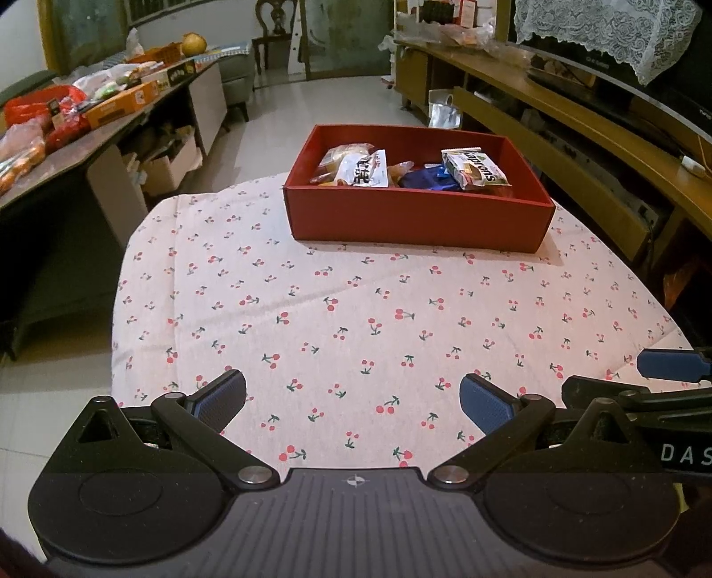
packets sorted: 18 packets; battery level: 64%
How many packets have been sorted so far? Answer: So far, 18 packets have been sorted.
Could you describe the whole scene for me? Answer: A black gripper reaches over a table covered with a pale cherry-print cloth, where an open red box holds packaged items. A long wooden unit with a television runs along the right, and a cluttered table stands on the left. A dark wooden chair can be seen at the back of the tiled room.
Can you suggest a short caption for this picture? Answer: Snack box on a cherry-print tablecloth
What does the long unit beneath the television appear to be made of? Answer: It appears to be made of wood.
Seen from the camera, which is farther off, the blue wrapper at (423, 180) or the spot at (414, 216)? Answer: The blue wrapper
